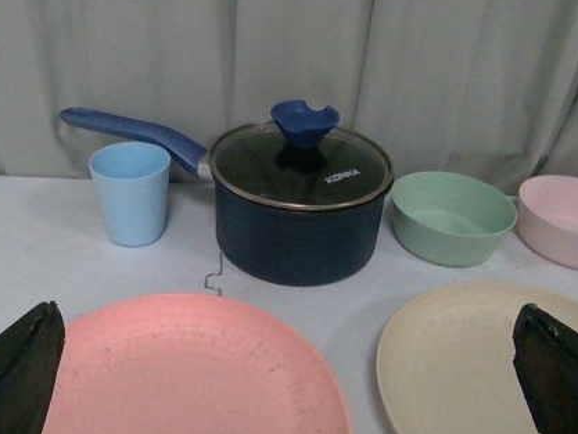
Prompt: What's the distance to the pink plate @ (187, 413) from the camera position?
Response: 382 millimeters

Prompt: i need the depth for the point at (501, 15)
Response: 541 millimeters

Prompt: Given the point at (532, 101) and the point at (25, 366), return the one closer to the camera.
Response: the point at (25, 366)

Prompt: Say the depth of the point at (164, 137).
Response: 540 millimeters

Prompt: Say whether the point at (520, 150) is located less than 490 millimeters from the camera that shot this. Yes or no?
Response: no

Prompt: I need the actual distance from the point at (520, 150) to the point at (164, 137), not the on-screen one.
Response: 390 millimeters

